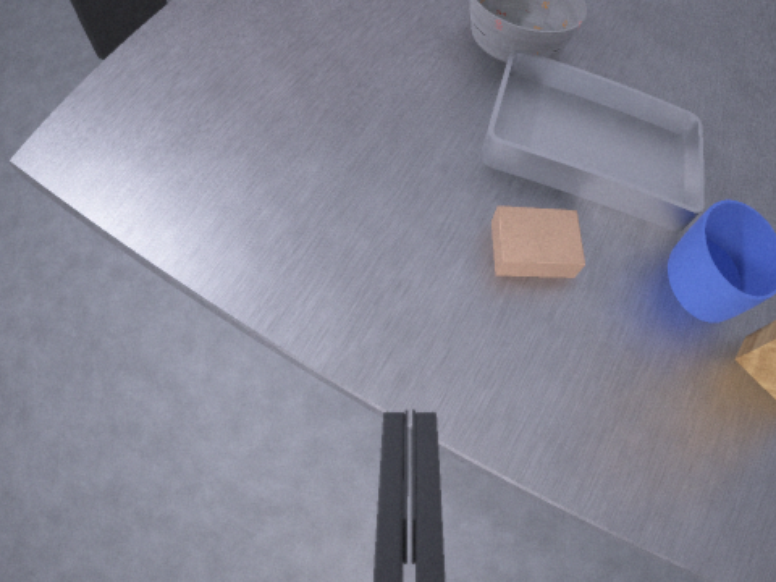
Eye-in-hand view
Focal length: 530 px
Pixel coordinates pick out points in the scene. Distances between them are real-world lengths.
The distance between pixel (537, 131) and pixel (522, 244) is 5.0 inches.
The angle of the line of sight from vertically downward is 22°.
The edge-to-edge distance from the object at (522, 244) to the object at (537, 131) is 1.3 inches.
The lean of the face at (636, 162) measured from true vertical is 90°.
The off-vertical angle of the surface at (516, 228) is 90°.
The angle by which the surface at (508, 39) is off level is 79°.
